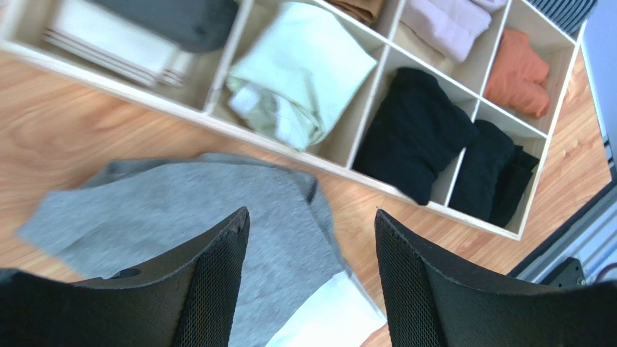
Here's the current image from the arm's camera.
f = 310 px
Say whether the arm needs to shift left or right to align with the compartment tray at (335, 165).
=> Right, I think.
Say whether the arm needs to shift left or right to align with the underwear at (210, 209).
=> Left, I think.
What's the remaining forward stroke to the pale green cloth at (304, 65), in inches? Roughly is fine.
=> Close to 5 in.
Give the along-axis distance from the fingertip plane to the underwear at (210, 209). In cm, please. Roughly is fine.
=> 6 cm more.
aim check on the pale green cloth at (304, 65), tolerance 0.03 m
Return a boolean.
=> true
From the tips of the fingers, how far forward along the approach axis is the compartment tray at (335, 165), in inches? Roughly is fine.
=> Around 3 in forward.
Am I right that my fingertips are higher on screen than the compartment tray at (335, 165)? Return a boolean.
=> False.
